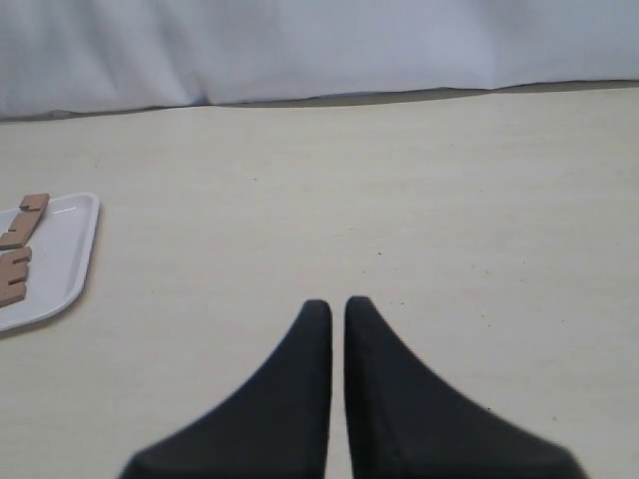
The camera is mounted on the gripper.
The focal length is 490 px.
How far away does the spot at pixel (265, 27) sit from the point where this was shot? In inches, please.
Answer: about 25.8 in
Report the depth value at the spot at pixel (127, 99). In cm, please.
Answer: about 75.7 cm
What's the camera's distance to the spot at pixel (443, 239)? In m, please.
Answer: about 0.419 m
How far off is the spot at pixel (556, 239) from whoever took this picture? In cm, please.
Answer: about 40.1 cm
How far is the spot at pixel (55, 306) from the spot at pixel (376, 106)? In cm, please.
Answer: about 45.5 cm
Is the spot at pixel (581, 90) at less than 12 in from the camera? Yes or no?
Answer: no
